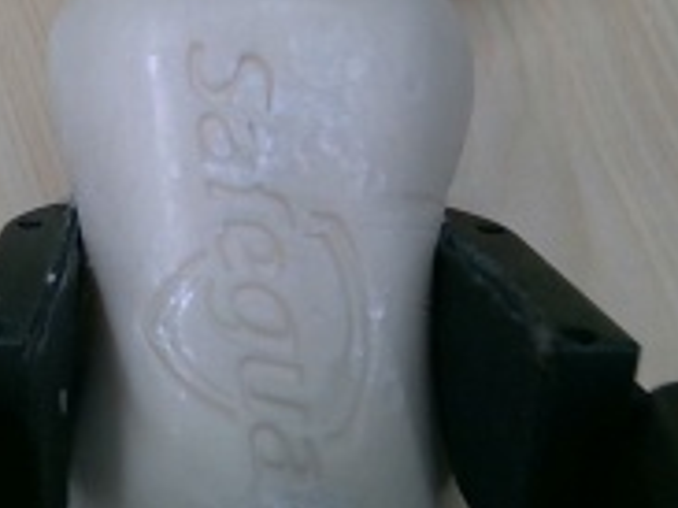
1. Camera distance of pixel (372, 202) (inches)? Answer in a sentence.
Pixel (372, 202) sits 3.2 inches from the camera.
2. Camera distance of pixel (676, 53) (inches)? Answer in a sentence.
Pixel (676, 53) sits 8.1 inches from the camera.
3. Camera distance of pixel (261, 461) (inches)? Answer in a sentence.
Pixel (261, 461) sits 2.9 inches from the camera.
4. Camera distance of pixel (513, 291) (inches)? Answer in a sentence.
Pixel (513, 291) sits 3.1 inches from the camera.
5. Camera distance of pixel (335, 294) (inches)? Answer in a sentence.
Pixel (335, 294) sits 3.1 inches from the camera.
